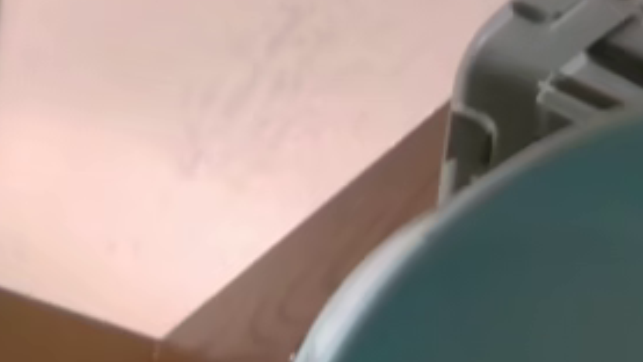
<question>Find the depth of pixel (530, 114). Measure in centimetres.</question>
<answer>37.4 cm</answer>
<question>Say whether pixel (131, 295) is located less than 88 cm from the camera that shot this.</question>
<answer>no</answer>
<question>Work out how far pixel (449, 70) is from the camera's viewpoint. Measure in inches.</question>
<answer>23.2 in</answer>
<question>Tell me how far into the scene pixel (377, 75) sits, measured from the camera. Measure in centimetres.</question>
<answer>60.7 cm</answer>
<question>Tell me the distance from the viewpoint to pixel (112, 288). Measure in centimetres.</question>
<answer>114.2 cm</answer>
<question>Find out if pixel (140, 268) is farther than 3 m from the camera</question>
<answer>no</answer>
